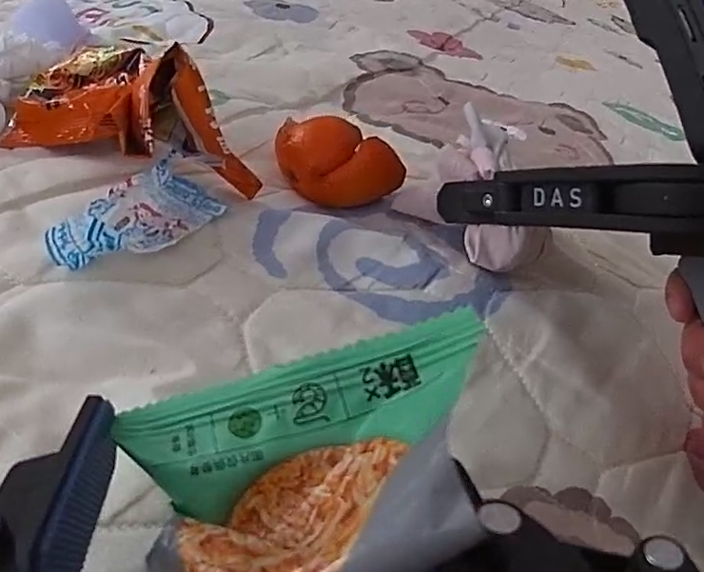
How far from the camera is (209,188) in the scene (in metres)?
0.261

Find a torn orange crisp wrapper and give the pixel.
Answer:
(111, 102)

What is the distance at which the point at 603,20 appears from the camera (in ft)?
3.741

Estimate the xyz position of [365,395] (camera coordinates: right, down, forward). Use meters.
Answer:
(0.003, 0.019, 0.102)

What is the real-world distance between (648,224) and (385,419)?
11.4 centimetres

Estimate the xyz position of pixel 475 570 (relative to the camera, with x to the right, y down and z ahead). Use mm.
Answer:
(19, 40, 75)

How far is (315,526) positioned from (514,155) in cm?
34.7

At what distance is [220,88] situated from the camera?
14.60 inches

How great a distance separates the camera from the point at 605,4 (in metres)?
1.316

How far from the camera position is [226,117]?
0.335m

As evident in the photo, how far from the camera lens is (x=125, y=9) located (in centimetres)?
47.6

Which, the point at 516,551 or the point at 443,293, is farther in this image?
the point at 443,293

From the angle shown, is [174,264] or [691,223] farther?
[174,264]

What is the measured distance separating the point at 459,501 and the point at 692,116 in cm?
14.6

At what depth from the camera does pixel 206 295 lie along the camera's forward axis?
0.206 m

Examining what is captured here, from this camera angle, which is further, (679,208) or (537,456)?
(537,456)

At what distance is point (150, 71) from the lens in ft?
0.697

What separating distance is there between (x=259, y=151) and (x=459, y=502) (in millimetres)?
263
